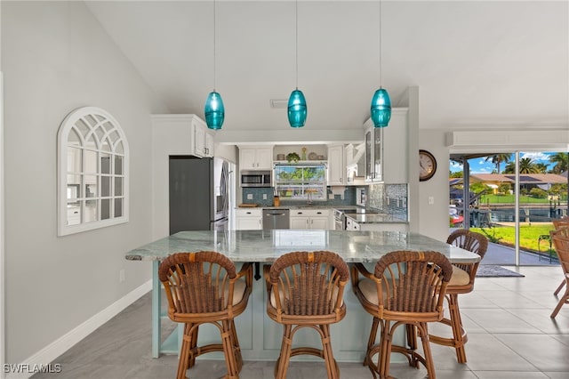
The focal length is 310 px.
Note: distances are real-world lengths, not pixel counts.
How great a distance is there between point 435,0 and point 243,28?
1.81 meters

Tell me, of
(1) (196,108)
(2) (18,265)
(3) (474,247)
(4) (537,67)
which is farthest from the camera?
(1) (196,108)

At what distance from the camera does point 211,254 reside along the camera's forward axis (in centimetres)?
169

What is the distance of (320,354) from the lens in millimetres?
2059

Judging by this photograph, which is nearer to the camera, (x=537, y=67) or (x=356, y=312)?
(x=356, y=312)

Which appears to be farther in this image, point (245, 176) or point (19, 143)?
point (245, 176)

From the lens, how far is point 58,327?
7.83 feet

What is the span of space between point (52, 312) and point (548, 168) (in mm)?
6728

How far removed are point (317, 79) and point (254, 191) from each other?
132 inches

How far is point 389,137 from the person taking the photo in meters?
3.94

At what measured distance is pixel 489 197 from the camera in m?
5.15

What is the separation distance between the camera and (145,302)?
346cm

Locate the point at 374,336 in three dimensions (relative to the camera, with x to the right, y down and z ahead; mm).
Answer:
(630, 1027, 2174)

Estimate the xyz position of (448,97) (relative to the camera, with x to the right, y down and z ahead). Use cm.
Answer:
(217, -121, 411)

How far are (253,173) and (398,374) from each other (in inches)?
192

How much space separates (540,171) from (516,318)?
3175 mm

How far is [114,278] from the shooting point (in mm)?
3150

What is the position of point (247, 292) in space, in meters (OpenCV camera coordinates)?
(-0.25, 0.68, 2.07)

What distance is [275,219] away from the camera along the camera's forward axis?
242 inches

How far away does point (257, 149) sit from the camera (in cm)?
647

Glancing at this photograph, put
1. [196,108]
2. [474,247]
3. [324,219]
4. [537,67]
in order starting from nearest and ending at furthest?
1. [474,247]
2. [537,67]
3. [196,108]
4. [324,219]

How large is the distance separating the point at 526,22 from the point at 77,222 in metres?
4.50

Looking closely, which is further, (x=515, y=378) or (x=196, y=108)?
(x=196, y=108)
